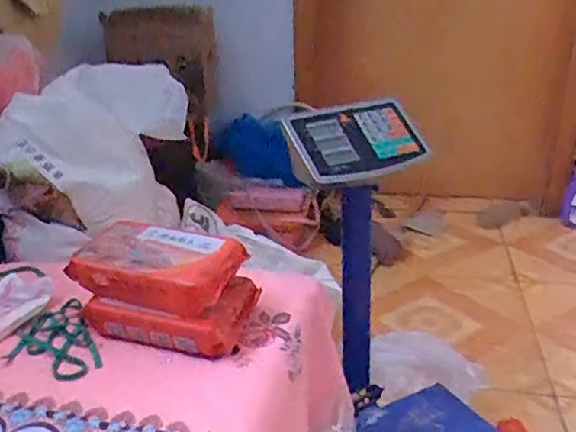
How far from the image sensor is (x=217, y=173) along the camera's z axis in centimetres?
191.3

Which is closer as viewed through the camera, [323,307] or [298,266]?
[323,307]

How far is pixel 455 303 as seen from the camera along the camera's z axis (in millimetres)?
1588

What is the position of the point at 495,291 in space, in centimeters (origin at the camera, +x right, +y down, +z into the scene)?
(55.6, 20.4, 163.9)

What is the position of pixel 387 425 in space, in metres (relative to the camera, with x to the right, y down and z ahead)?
(0.175, 0.370, 1.074)

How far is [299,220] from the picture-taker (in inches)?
70.29

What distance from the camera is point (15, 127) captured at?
107.3 centimetres

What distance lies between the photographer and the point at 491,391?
1248 millimetres

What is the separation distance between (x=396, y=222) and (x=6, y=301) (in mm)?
1430

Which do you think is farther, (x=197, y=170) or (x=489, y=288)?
(x=197, y=170)

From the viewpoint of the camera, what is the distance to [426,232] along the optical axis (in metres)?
1.97

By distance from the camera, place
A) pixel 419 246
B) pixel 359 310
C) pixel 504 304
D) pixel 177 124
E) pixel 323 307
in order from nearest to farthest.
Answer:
pixel 323 307
pixel 359 310
pixel 177 124
pixel 504 304
pixel 419 246

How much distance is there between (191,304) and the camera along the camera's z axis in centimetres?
65.8

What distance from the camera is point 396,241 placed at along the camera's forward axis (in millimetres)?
1838

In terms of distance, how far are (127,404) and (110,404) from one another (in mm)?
17

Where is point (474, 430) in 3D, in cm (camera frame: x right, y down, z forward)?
(32.6, 37.4, 106.5)

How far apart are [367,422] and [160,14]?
46.65 inches

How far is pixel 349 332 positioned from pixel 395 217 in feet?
3.04

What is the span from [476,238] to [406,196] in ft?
0.90

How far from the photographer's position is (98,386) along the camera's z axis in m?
0.63

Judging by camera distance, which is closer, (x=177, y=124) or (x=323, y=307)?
(x=323, y=307)

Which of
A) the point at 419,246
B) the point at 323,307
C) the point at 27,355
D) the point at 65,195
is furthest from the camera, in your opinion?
the point at 419,246

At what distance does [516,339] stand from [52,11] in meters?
1.46
